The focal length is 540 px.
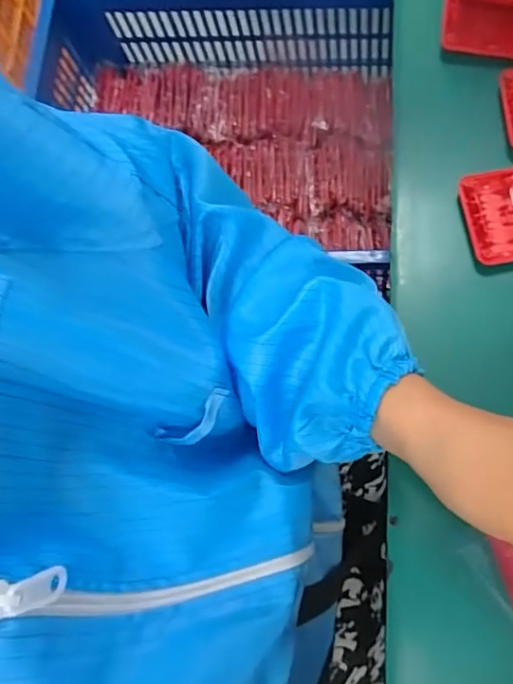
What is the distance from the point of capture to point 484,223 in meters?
0.303

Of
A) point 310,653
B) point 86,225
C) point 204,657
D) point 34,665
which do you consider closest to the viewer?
point 34,665

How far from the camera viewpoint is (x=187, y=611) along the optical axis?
0.810 feet

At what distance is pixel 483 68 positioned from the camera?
1.143ft

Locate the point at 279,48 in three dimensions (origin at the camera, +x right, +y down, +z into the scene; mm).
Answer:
(56, -521, 976)

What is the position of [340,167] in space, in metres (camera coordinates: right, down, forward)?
(0.162, -0.306, 0.940)

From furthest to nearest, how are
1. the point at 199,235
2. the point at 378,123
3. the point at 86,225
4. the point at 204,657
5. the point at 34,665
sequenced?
the point at 378,123 > the point at 199,235 > the point at 204,657 > the point at 86,225 > the point at 34,665

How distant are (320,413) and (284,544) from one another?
0.241 feet

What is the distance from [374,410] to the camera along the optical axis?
0.247 m

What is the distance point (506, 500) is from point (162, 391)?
15.7 centimetres

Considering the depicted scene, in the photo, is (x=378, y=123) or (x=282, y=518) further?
(x=378, y=123)

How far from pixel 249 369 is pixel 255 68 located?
2.967ft

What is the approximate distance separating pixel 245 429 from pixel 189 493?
0.233ft

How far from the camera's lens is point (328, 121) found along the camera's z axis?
3.131 feet

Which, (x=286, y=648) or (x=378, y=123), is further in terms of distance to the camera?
(x=378, y=123)

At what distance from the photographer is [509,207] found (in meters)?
0.311

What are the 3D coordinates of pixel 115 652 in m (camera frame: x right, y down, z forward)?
(-0.048, 0.116, 0.214)

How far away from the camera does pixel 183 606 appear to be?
24.8 centimetres

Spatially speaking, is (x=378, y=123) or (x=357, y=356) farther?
(x=378, y=123)

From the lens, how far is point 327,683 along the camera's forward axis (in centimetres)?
47.6

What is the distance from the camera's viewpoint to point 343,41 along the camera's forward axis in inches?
36.60

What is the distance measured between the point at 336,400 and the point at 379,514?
0.338 meters

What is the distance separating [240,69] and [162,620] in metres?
0.983
